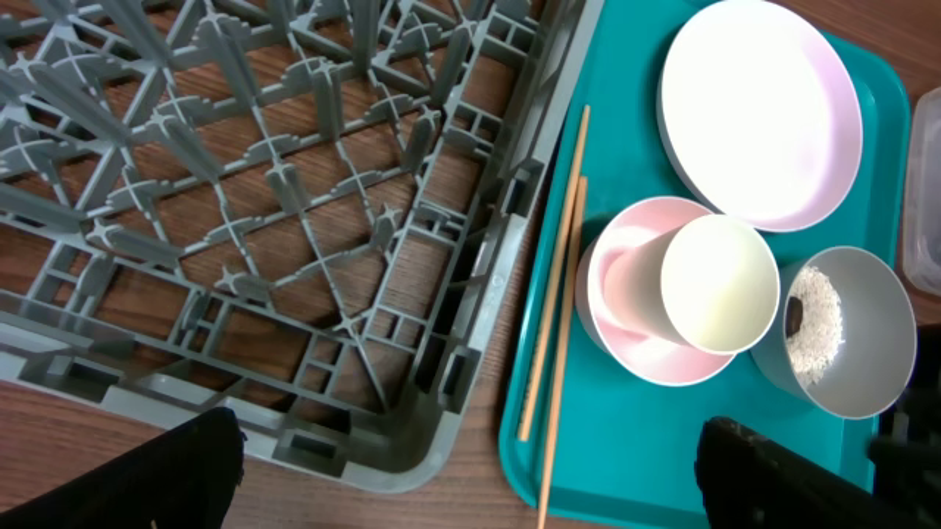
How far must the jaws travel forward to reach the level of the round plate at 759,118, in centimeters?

The round plate at 759,118: 32.5 centimeters.

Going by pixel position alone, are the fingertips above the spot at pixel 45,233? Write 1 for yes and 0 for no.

0.

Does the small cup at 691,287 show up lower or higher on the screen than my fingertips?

In the photo, the small cup at 691,287 appears higher than the fingertips.

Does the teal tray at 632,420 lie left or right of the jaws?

The teal tray at 632,420? right.

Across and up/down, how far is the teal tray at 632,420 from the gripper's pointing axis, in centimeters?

Go 11.4 centimeters right and 17.3 centimeters down.

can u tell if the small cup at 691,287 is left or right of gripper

Right!

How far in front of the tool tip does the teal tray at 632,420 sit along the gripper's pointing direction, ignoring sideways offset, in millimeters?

Estimated 183 millimeters.

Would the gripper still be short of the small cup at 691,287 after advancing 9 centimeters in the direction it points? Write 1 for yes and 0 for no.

1

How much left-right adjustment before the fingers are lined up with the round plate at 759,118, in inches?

For the round plate at 759,118: 9.1 inches right.

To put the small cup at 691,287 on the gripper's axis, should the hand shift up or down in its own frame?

It's down.

